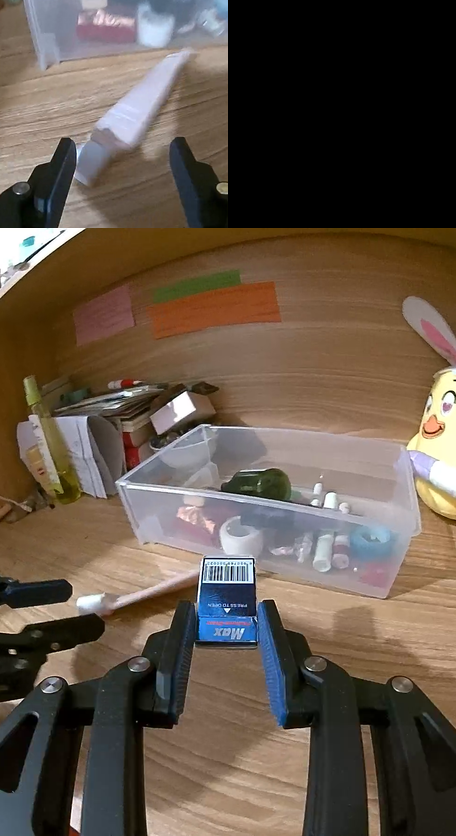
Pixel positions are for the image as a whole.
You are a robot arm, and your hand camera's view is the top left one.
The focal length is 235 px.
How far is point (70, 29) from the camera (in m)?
0.184
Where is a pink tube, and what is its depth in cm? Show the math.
Position in the image: (143, 100)
Edge pixels: (118, 101), (147, 130)
Size in the image = √((147 − 118)² + (130 − 101)²) = 41 px
Real size ≈ 3.0 cm
Distance from the camera = focal length × real size ÷ size in the image = 235 × 3.0 ÷ 41 = 17.2 cm
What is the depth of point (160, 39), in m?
0.221
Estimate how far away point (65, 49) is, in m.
0.200
